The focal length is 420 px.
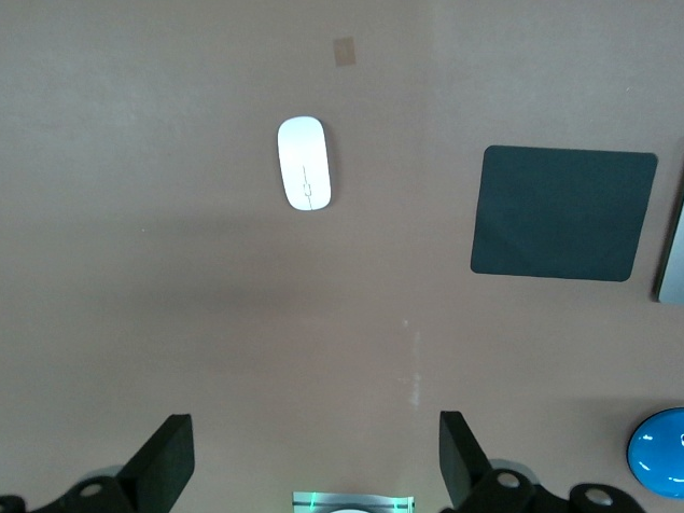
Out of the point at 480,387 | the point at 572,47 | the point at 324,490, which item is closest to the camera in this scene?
the point at 572,47

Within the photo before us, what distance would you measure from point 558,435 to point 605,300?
0.218 meters

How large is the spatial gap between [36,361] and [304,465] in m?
0.440

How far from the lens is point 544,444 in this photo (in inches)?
24.09

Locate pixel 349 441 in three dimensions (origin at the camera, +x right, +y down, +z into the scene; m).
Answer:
(0.011, 0.282, 0.632)

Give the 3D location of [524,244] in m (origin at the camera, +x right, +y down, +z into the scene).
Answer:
(0.234, -0.016, 0.533)

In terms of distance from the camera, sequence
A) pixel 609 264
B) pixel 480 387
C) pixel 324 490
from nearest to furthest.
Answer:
pixel 609 264
pixel 480 387
pixel 324 490

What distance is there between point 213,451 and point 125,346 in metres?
0.214

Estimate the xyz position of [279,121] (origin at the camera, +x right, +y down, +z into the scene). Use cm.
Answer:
(-7.7, -16.6, 51.5)

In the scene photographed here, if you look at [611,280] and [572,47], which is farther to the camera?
[611,280]

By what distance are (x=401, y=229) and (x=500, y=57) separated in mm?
229

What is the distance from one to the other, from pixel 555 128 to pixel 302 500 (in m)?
0.656

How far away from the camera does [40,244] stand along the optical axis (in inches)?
22.77

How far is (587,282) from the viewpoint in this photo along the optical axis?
0.542m

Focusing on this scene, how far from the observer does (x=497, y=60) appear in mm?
480

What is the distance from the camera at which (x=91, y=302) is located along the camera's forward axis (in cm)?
59.8

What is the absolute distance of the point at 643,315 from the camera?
549mm

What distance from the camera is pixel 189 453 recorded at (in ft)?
0.478

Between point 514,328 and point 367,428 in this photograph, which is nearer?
point 514,328

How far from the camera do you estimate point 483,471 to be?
11.1 cm

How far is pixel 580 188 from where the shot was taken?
0.510 m

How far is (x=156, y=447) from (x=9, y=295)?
64.3 cm

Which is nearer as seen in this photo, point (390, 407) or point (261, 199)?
point (261, 199)
